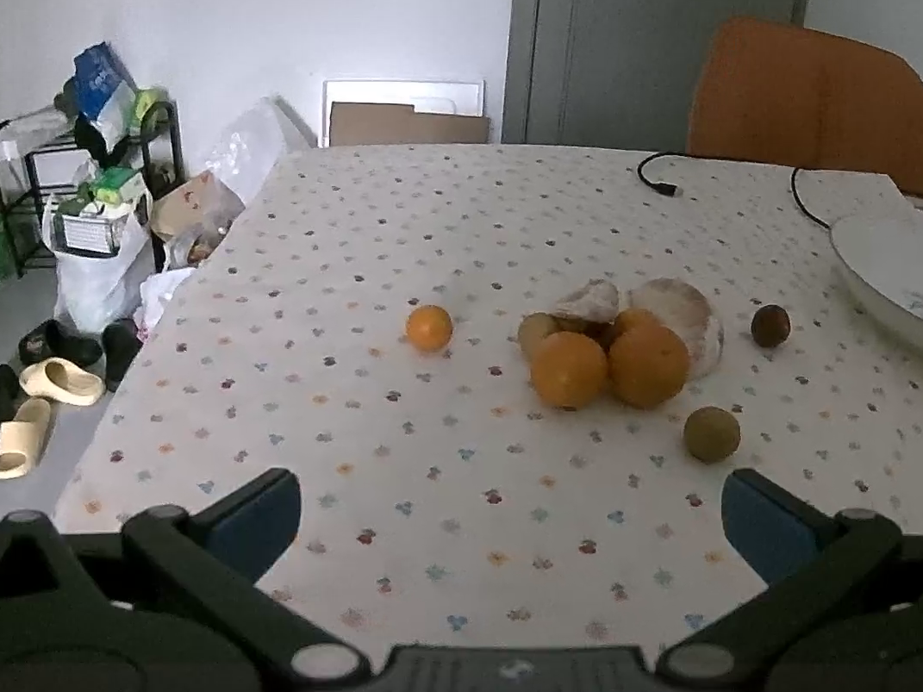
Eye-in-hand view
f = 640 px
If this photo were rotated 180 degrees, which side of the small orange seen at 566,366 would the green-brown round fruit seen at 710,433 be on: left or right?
left
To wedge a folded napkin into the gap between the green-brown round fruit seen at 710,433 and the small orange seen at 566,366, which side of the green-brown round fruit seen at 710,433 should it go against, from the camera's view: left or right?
left
